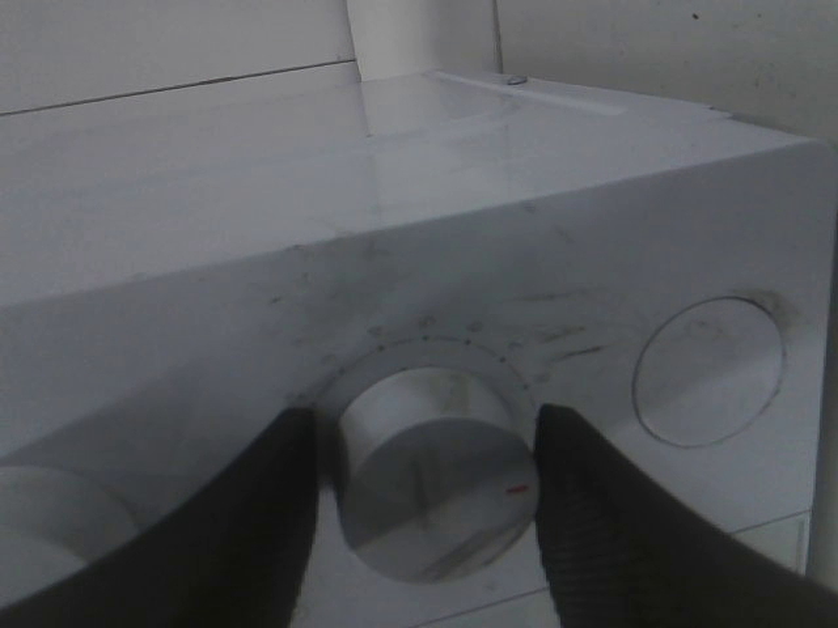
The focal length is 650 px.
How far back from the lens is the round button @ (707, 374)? It's about 13.9 cm away.
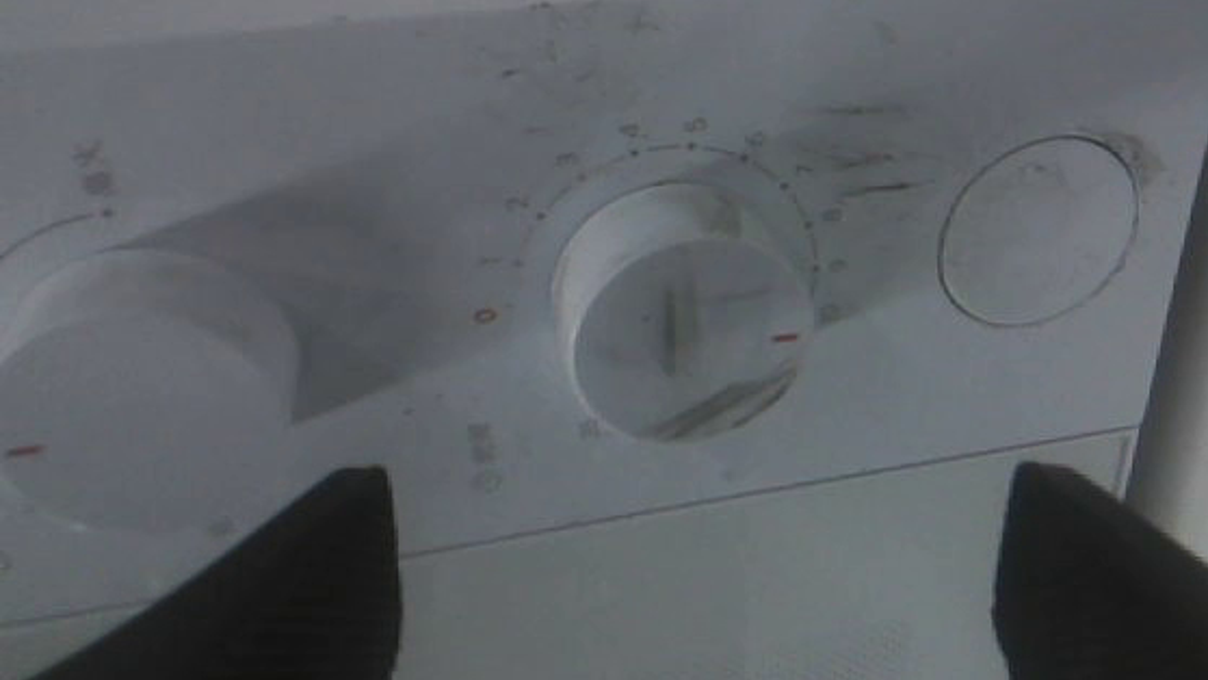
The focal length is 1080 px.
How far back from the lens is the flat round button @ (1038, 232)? It's about 18.0 cm away.
